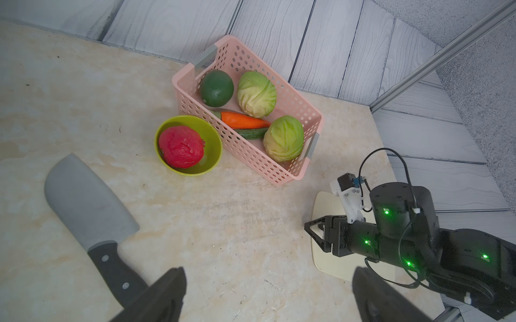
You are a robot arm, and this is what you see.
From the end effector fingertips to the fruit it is 254 millimetres.
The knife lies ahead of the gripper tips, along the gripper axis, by 158 millimetres.
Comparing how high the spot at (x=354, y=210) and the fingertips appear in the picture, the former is higher.
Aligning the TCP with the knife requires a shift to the left.
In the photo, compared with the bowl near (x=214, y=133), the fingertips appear lower.
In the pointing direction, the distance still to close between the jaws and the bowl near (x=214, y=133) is 278 millimetres.
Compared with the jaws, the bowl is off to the left.
